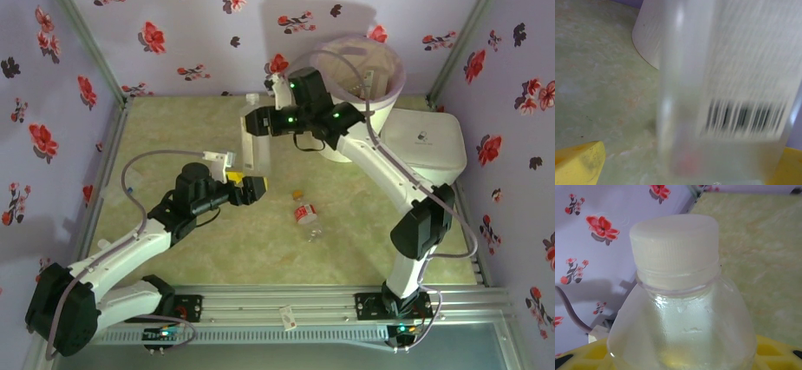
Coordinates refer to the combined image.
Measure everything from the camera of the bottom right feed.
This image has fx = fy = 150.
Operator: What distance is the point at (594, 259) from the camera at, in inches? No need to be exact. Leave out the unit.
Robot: 22
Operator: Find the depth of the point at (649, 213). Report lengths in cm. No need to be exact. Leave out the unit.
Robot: 62
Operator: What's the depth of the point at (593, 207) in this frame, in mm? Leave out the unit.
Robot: 499
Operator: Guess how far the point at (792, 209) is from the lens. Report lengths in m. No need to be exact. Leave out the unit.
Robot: 0.39
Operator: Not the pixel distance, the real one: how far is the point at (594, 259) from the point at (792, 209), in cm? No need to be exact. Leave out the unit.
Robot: 66
